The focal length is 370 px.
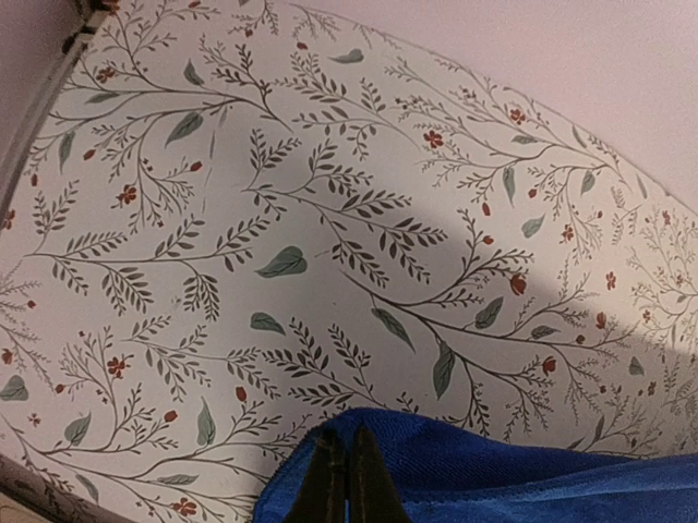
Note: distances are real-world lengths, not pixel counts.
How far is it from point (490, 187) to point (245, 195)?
0.593 feet

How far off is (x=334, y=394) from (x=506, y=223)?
179 mm

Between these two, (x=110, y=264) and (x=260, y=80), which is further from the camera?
(x=260, y=80)

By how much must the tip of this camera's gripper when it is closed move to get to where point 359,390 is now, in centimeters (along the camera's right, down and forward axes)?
(0.9, 3.6, 13.8)

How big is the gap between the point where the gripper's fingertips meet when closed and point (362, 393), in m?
0.143

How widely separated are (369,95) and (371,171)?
6.3 cm

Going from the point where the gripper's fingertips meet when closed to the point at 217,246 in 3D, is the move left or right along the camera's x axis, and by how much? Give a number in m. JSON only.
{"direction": "left", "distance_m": 0.081}

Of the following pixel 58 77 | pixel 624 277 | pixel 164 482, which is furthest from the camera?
pixel 624 277

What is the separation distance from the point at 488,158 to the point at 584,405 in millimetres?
232

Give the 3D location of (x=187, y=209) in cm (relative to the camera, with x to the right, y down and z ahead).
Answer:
(-10.3, -3.0, 22.5)

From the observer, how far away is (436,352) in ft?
0.803

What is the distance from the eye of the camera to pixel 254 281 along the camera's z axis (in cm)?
22.8

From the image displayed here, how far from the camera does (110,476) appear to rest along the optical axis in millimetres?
190

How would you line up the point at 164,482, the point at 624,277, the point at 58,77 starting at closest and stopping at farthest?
the point at 164,482 < the point at 58,77 < the point at 624,277

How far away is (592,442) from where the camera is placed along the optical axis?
0.262 metres

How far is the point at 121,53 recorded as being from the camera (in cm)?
22.9

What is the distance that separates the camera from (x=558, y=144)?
29.3cm

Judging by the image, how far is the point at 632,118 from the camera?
0.262 meters

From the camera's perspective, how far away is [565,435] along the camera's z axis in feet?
0.844

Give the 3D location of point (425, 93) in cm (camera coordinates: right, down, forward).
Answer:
(6.4, -12.9, 27.1)

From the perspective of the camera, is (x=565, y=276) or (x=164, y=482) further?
(x=565, y=276)

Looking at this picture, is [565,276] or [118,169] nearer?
[118,169]

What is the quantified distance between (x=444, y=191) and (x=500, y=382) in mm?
149

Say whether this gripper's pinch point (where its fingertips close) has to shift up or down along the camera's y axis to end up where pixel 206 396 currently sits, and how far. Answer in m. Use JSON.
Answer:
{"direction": "down", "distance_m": 0.037}

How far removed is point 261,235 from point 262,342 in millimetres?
68

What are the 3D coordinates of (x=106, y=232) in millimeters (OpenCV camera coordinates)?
(-159, -16, 213)

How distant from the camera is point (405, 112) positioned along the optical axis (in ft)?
0.868
